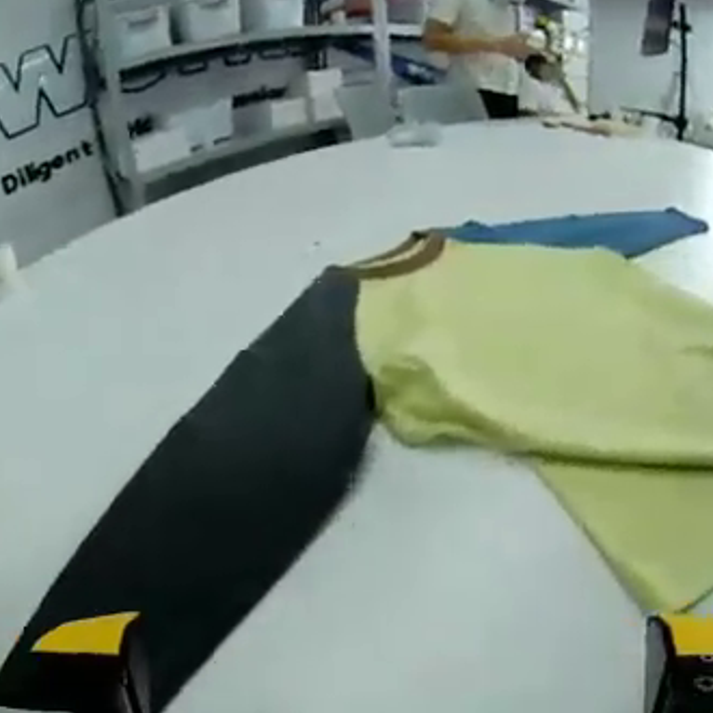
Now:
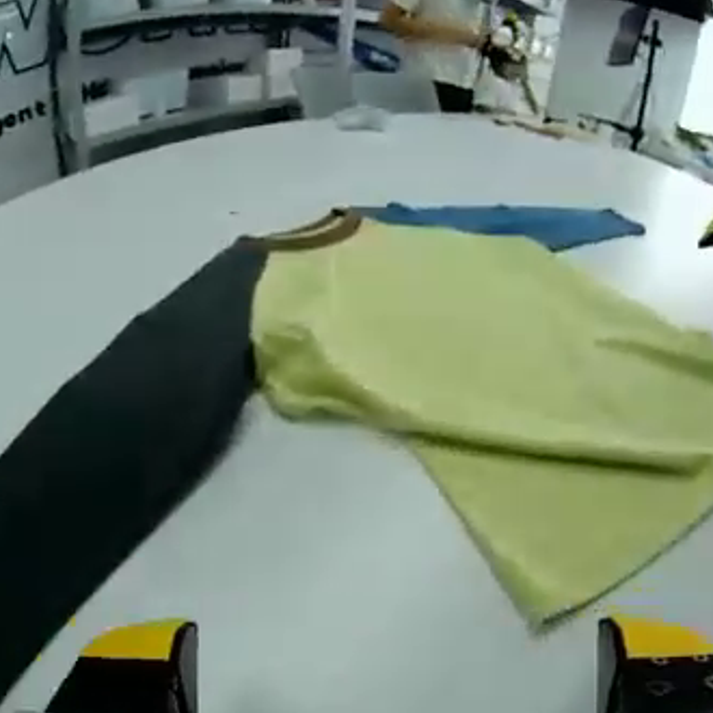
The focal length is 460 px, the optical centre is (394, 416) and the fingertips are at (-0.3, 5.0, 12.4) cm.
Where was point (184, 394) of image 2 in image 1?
[305, 428]
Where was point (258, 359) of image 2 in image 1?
[376, 391]
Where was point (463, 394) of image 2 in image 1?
[571, 411]
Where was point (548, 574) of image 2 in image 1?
[663, 578]
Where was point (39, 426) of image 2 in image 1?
[156, 466]
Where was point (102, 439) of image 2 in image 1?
[226, 477]
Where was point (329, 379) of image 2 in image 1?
[448, 406]
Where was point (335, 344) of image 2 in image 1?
[449, 372]
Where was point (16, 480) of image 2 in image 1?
[137, 519]
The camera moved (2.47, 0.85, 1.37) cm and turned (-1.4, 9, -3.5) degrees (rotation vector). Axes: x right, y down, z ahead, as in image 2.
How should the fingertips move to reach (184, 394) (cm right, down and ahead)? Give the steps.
In image 1: (305, 428)
Lens distortion: too large to triangulate
Depth by eye ≈ 22.7 cm
Right of the camera ≈ -11.2 cm
Down from the camera ≈ -1.2 cm
From the fingertips = (right, down, depth) − fingertips = (-11.2, -1.2, 22.7) − (-0.3, 5.0, 12.4) = (-10.9, -6.2, 10.3) cm
Between the fingers? no
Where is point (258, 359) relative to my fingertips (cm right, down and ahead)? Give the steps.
In image 1: (376, 391)
Lens distortion: too large to triangulate
Depth by eye ≈ 24.5 cm
Right of the camera ≈ -7.6 cm
Down from the camera ≈ -3.1 cm
From the fingertips = (right, down, depth) − fingertips = (-7.6, -3.1, 24.5) − (-0.3, 5.0, 12.4) = (-7.3, -8.1, 12.1) cm
Between the fingers? no
